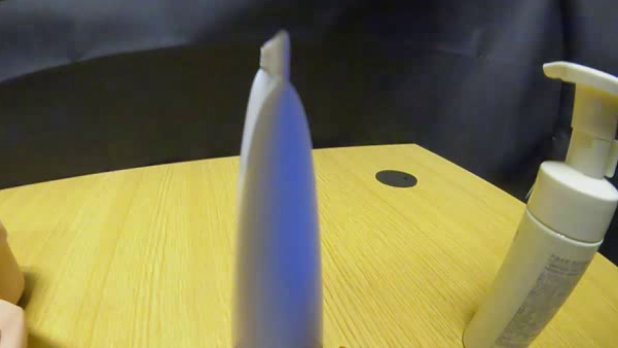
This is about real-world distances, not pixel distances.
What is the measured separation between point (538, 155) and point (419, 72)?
364mm

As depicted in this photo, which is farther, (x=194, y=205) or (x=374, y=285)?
(x=194, y=205)

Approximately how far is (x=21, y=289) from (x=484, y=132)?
0.671 m

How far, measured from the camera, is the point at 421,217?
0.925 feet

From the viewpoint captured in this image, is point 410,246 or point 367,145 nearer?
point 410,246

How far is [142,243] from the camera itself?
0.744 ft

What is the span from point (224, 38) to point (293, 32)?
87mm

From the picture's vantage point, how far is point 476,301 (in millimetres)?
179

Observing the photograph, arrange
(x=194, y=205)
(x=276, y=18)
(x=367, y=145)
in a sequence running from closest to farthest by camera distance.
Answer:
(x=194, y=205) < (x=276, y=18) < (x=367, y=145)

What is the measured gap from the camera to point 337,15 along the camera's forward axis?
39.0 centimetres

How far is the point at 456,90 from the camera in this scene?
480 millimetres

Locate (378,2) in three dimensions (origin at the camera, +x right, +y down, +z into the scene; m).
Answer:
(0.103, -0.277, 0.395)

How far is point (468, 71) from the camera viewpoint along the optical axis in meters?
0.471

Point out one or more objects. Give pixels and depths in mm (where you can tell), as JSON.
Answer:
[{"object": "white tube", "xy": [277, 254]}, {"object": "white pump bottle", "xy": [553, 245], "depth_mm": 100}, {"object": "wooden table", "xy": [116, 245], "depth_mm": 221}]

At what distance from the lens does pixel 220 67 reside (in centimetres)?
37.4

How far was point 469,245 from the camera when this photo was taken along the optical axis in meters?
0.242

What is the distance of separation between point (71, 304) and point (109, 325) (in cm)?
4.1

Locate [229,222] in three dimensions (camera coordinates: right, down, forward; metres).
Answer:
(-0.066, 0.046, 0.264)
